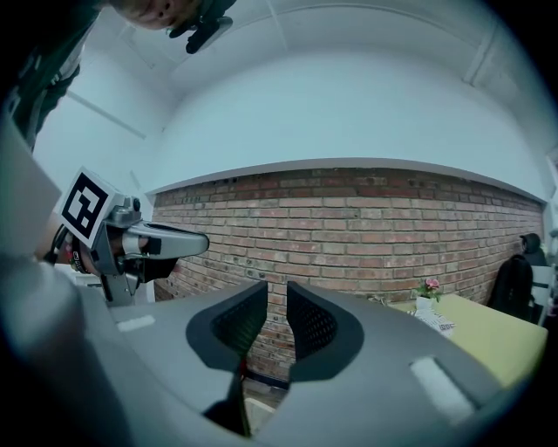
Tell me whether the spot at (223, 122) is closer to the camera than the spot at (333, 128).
No.

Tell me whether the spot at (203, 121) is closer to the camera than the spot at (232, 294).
No.

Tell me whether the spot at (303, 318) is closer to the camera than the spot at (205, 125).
Yes.

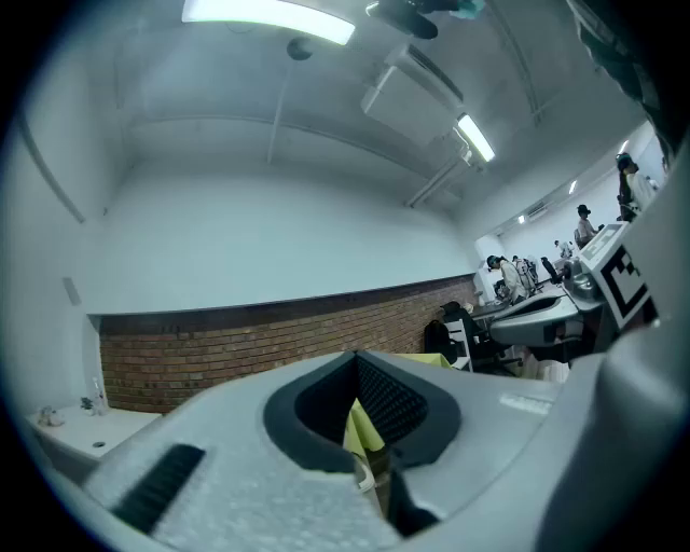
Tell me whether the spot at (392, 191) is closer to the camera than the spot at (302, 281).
No.

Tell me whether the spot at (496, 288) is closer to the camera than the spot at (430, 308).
No.

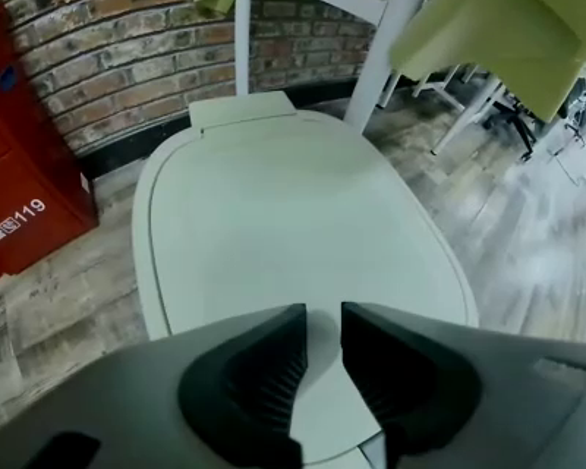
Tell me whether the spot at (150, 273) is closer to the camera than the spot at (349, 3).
Yes.

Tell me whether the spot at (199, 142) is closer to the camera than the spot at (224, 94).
Yes.

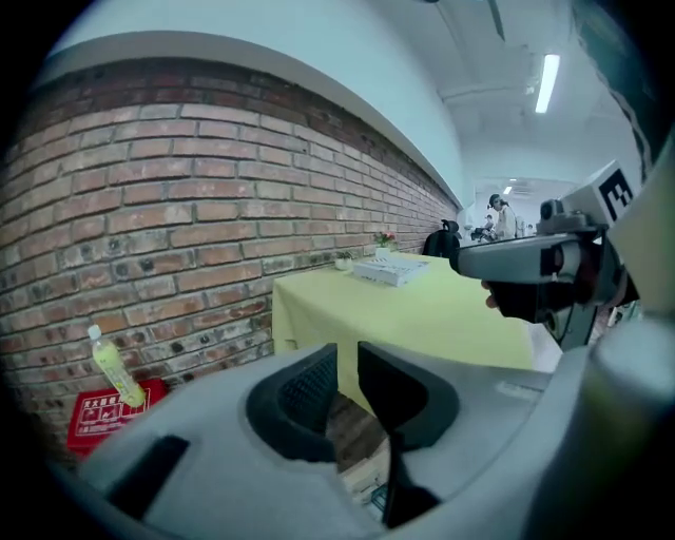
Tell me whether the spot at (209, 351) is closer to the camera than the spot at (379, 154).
Yes.

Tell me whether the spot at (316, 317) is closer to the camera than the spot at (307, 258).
Yes.

